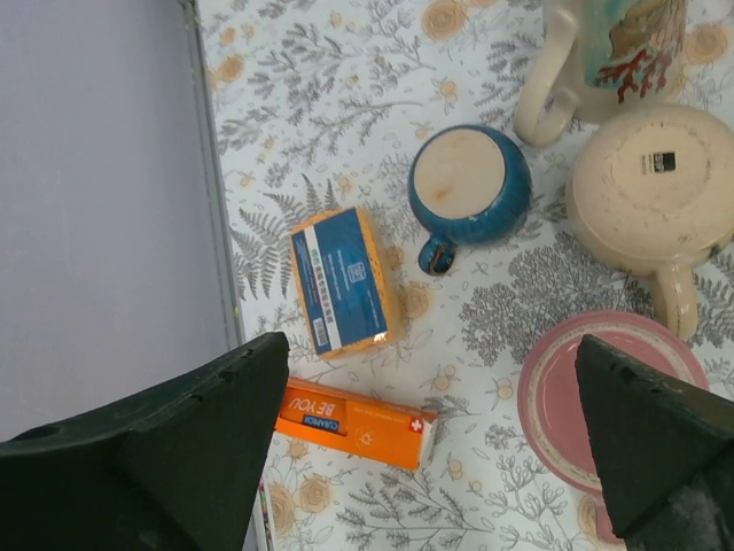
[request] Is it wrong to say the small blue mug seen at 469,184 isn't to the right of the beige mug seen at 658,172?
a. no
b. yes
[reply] a. no
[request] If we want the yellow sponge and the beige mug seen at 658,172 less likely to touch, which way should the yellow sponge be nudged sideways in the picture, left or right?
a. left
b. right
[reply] a. left
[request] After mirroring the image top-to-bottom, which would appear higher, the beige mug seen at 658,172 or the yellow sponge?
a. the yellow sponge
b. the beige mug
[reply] a. the yellow sponge
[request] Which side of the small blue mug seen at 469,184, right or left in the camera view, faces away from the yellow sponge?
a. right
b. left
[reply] a. right
